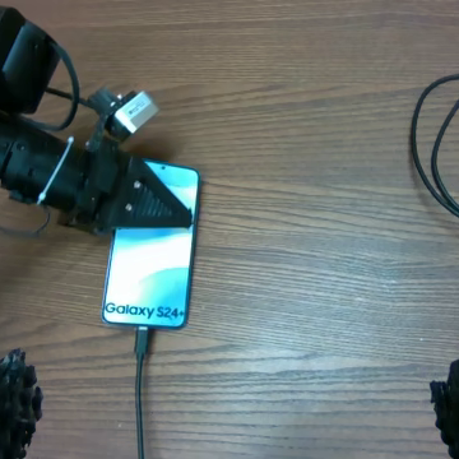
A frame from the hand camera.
- How far must I translate sideways so my jaws align with the phone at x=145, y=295? In inches, please.
= left 3.7
- What's the forward offset of the phone from the fingertips along the tool axis? In inches, please.
= 9.8
